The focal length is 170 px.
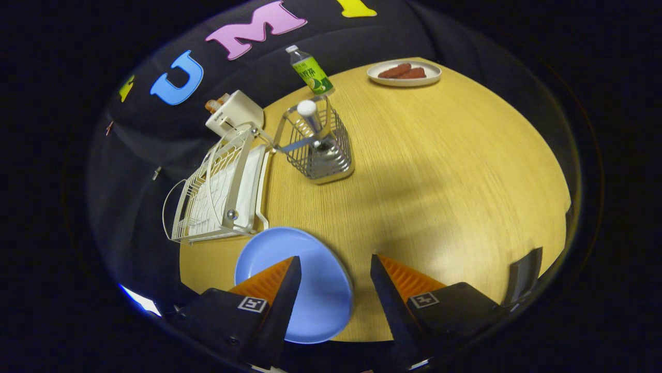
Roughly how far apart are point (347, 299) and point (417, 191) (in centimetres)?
15.2

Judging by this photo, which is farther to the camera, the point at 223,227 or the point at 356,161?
the point at 356,161

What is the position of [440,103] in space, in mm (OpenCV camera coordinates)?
(179, -175, 208)

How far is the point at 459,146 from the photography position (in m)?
0.164

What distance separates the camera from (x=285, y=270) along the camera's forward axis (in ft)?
0.375

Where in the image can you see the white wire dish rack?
[220,191]

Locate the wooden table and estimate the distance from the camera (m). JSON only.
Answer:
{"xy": [440, 170], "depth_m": 0.166}

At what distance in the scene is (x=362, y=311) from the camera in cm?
13.8

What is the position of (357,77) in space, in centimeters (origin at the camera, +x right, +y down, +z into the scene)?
(6.4, -39.6, 39.2)

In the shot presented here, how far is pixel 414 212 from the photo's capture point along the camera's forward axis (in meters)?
0.164

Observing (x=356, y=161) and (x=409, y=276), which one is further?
(x=356, y=161)

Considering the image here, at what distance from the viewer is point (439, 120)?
0.640 ft

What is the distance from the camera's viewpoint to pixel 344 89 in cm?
37.5

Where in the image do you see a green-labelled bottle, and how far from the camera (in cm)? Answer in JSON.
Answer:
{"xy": [310, 70], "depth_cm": 30.1}

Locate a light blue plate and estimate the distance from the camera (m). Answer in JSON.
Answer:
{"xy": [315, 280], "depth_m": 0.169}

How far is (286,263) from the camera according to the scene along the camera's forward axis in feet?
0.414

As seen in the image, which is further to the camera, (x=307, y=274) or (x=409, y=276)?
(x=307, y=274)

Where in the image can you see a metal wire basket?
(320, 148)

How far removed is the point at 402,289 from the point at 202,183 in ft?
2.105

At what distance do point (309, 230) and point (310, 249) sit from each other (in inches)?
1.48

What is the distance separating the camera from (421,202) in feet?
0.537

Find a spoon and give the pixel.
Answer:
[310,116]

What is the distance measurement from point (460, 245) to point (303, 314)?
0.194m
